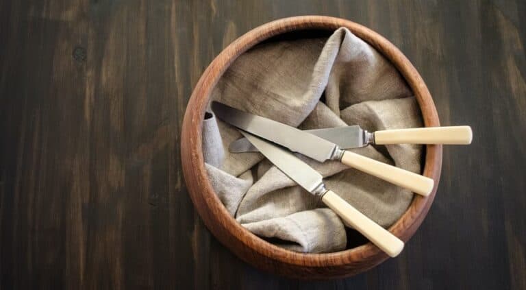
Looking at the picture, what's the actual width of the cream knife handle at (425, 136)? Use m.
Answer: 0.014 metres
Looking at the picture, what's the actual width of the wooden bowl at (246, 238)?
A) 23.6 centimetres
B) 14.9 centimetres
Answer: A) 23.6 centimetres
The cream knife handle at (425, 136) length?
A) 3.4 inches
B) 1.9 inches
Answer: A) 3.4 inches
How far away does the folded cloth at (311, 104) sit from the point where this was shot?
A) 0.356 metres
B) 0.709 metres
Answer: B) 0.709 metres
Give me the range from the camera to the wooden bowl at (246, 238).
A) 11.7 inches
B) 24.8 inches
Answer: B) 24.8 inches
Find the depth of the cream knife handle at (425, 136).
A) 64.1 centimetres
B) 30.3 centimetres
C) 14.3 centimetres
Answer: A) 64.1 centimetres
